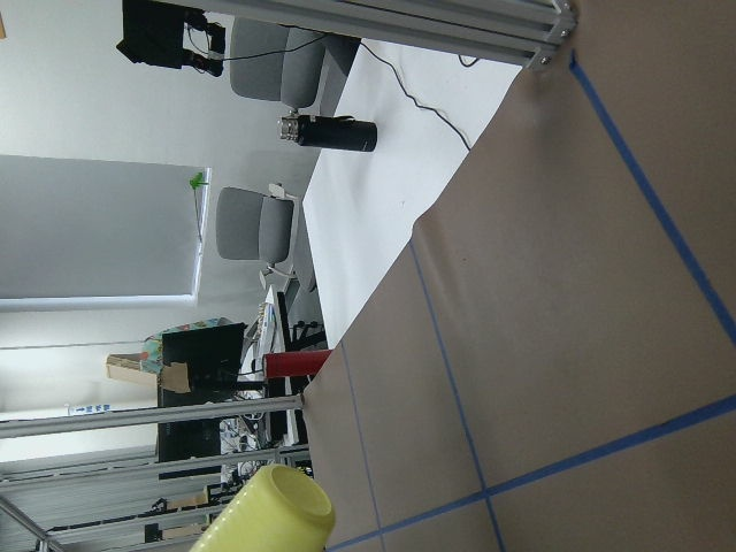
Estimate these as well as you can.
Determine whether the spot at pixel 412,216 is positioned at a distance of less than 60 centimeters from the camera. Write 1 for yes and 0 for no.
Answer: 0
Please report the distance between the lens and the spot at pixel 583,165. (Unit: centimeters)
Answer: 52.4 centimeters.
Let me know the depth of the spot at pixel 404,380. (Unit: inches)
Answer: Depth: 35.5 inches.
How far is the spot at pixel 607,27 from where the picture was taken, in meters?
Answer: It's about 0.494 meters away.
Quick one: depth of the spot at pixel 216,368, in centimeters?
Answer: Looks like 225.3 centimeters.
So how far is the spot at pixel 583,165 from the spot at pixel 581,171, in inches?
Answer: I get 0.3 inches.
